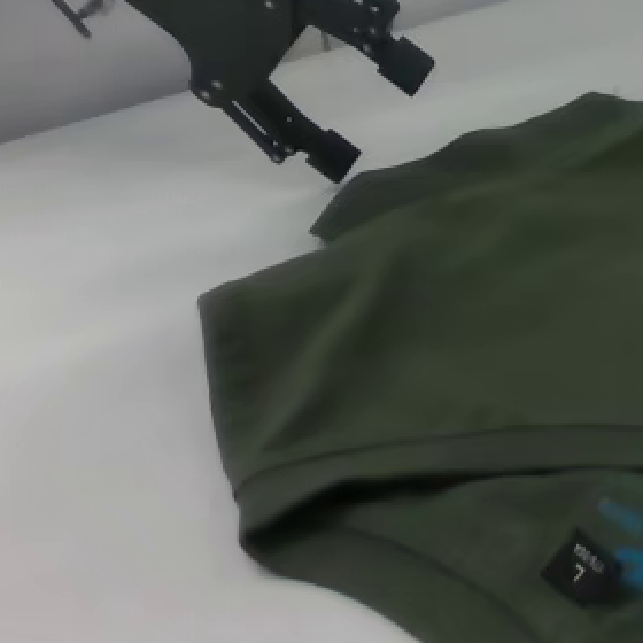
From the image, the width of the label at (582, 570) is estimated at 1.7 cm.
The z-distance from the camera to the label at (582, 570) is 30.6 cm.
